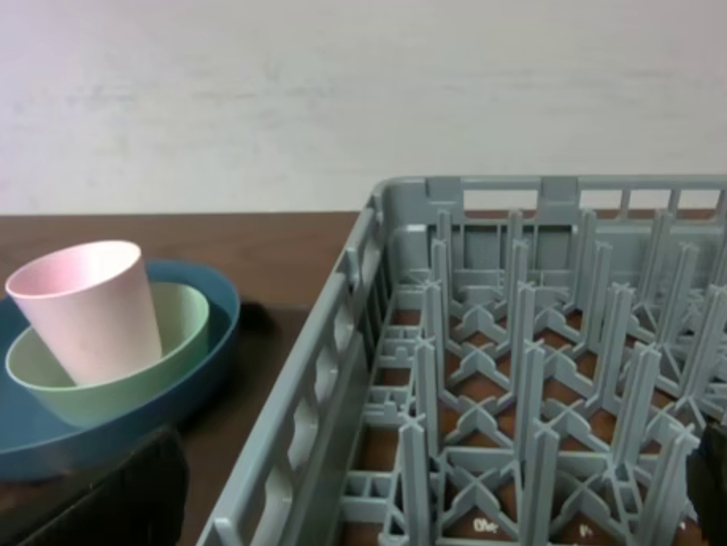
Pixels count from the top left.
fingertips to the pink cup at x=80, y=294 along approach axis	19.1 cm
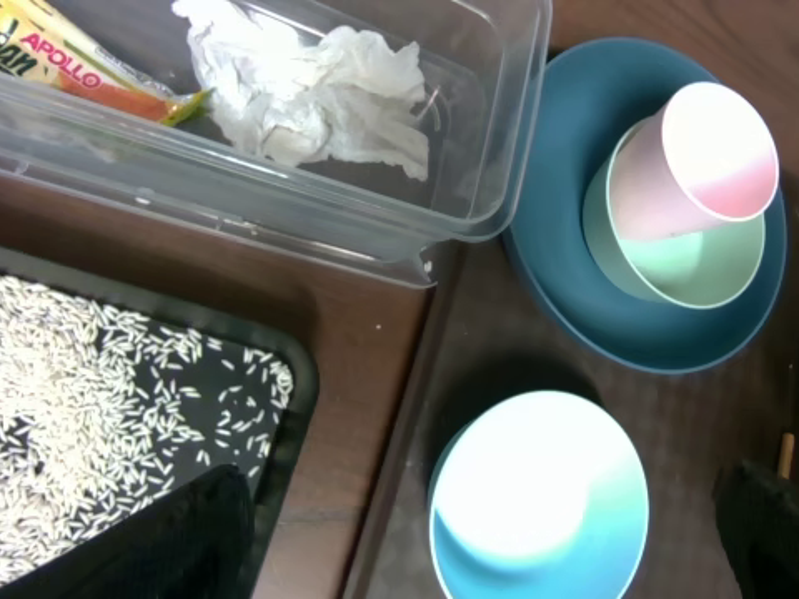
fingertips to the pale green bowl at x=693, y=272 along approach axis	25.0 cm
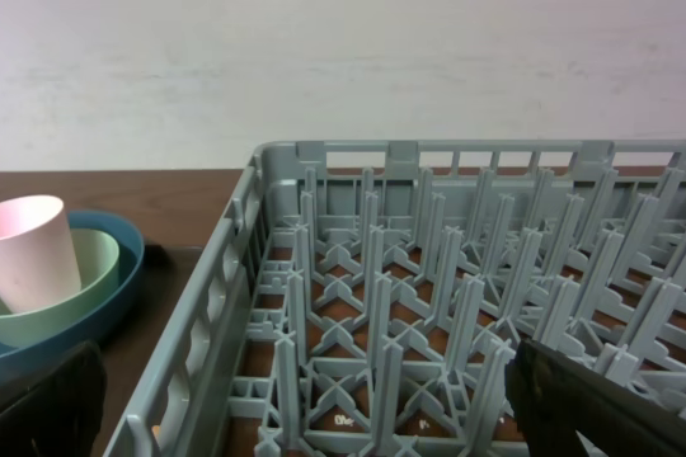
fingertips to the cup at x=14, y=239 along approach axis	18.8 cm
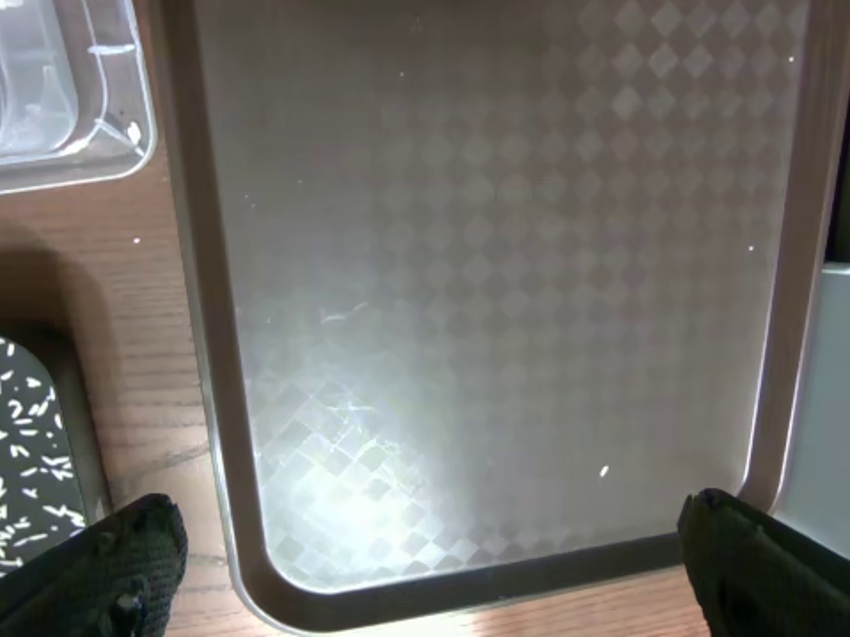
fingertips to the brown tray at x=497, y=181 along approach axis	18.6 cm
